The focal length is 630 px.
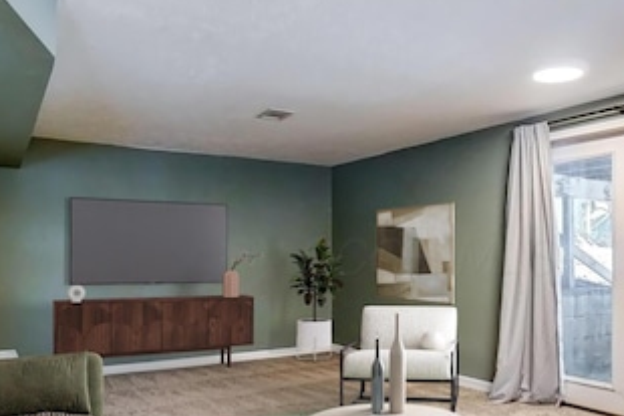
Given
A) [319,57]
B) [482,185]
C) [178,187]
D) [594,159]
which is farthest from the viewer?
[178,187]

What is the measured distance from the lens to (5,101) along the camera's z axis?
388 cm

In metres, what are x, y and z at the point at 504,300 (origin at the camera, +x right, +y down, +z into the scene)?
(1.57, 0.76, 4.90)

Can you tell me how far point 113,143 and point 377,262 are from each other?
114 inches

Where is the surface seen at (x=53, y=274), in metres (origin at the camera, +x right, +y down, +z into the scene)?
(-2.44, 0.67, 6.63)

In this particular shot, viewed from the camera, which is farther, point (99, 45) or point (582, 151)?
point (582, 151)

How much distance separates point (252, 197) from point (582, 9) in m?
5.09

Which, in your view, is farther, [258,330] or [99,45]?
[258,330]

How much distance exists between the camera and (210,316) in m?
6.59

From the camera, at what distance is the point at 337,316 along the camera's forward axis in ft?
24.7

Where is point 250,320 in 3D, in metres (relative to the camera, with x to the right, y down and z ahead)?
(-0.61, 1.20, 6.76)

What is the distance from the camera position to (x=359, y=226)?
721 cm

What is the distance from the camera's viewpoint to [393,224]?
6517 millimetres

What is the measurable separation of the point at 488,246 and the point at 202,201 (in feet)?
10.8

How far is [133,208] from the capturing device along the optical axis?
6.88m

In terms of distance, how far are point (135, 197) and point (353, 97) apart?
10.7ft

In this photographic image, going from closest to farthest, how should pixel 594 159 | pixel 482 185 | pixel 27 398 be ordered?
pixel 27 398
pixel 594 159
pixel 482 185

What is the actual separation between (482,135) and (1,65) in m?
3.64

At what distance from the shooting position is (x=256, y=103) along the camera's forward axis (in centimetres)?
485

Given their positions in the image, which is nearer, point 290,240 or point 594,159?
point 594,159

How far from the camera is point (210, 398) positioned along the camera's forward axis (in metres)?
5.26

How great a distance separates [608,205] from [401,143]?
7.86 ft

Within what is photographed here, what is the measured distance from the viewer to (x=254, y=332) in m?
7.22
